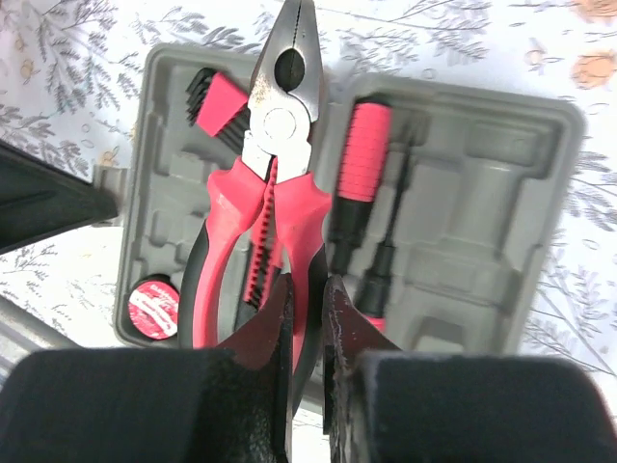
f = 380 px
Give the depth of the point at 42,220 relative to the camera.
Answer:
216 mm.
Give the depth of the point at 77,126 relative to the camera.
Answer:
280 mm.
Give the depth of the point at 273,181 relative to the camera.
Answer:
129 mm.
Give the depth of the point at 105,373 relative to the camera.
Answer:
32 mm.
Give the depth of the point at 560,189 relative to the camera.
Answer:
206 mm.
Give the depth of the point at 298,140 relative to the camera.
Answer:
125 mm.
